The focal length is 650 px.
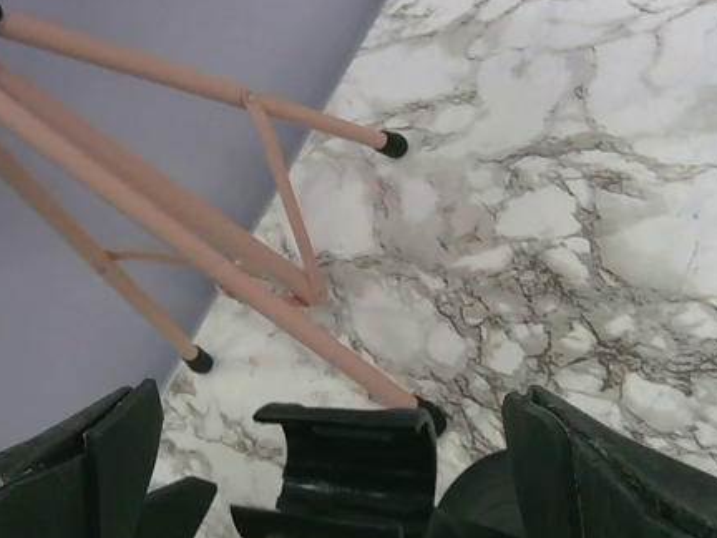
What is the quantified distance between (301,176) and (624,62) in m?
0.283

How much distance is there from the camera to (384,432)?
17.0 cm

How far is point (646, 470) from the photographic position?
0.298ft

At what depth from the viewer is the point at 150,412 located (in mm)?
146

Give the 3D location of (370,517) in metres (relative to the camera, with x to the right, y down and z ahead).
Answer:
(0.003, 0.065, 0.166)

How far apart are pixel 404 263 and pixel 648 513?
40.0 centimetres

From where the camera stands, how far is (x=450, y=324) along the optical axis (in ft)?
1.400

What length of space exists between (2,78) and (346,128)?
24.1 cm

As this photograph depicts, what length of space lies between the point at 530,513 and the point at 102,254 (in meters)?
0.362

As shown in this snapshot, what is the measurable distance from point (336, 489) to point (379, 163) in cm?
39.3

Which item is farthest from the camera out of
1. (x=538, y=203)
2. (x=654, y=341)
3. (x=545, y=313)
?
(x=538, y=203)

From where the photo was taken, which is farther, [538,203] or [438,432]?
[538,203]

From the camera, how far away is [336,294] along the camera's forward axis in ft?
1.652

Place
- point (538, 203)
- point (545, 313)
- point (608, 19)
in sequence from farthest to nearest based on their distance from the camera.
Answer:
point (608, 19) > point (538, 203) > point (545, 313)

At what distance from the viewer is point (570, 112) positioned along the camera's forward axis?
0.448 metres

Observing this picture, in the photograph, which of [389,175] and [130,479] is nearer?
[130,479]

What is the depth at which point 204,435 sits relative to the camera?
52.1cm

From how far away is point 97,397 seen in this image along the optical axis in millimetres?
590

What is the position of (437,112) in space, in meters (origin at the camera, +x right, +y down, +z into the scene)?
(0.063, -0.124, 0.528)

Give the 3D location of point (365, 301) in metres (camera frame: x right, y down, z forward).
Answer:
(0.006, 0.024, 0.482)

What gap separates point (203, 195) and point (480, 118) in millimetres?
269

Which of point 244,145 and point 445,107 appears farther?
point 244,145

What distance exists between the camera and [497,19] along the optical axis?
21.13 inches
